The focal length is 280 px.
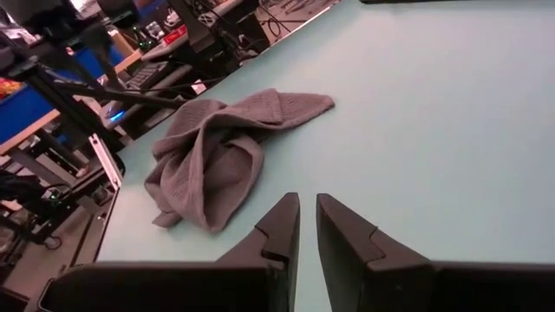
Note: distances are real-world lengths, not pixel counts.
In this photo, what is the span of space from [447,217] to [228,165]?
26.6cm

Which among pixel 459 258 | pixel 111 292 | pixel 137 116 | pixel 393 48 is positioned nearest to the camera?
pixel 111 292

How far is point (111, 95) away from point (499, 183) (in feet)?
2.304

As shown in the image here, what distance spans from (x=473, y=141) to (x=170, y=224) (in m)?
0.388

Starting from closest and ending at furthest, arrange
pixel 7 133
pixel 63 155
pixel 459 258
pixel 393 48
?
pixel 459 258 → pixel 393 48 → pixel 7 133 → pixel 63 155

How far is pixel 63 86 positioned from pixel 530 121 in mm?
775

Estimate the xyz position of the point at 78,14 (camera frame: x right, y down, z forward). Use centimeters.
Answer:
(-25.4, -18.2, 35.2)

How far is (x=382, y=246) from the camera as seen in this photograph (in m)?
0.065

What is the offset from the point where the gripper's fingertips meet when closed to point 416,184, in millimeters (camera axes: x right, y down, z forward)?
(120, 6, 154)

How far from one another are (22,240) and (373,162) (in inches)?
129.96

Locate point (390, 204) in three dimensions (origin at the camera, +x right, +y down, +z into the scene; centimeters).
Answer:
(10.4, 4.4, 26.1)

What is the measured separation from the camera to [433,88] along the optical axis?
355 millimetres

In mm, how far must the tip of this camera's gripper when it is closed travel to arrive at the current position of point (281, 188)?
246

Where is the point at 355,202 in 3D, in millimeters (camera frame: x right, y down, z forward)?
(78, 45, 283)

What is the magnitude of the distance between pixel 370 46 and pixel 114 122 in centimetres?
72.8

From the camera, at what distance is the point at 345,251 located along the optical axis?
73 millimetres

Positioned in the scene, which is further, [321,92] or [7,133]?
[7,133]

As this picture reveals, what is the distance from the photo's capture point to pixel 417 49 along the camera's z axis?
0.445m

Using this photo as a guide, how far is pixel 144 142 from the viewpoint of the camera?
2.319 feet

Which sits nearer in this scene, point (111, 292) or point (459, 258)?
point (111, 292)

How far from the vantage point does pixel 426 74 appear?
38.4 cm

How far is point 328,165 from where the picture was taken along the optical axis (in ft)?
1.131

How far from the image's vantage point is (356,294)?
0.067 m

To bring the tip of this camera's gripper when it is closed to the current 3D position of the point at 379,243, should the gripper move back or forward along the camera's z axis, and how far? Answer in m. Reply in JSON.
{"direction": "back", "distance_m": 0.043}

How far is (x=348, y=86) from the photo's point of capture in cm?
46.3

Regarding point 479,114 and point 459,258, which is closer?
point 459,258

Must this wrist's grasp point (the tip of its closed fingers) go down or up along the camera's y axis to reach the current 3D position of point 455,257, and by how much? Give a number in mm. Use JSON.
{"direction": "down", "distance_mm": 54}
